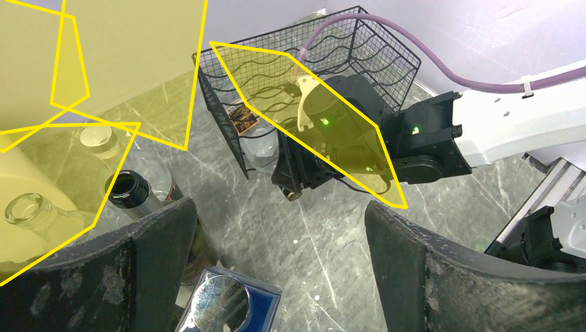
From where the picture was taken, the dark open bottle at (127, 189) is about 235 mm away.
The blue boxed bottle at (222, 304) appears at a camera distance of 171 mm.
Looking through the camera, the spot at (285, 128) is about 403 mm away.
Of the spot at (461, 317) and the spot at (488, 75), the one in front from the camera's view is the spot at (461, 317).
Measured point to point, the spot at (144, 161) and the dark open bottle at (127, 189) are 188 mm apart.
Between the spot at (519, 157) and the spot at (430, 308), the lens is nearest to the spot at (430, 308).
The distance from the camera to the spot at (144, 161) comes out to 407 mm.
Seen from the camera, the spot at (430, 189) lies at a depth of 569 mm.
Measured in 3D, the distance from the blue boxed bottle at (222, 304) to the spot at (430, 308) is 125 mm.
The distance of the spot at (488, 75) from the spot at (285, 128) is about 515 mm.
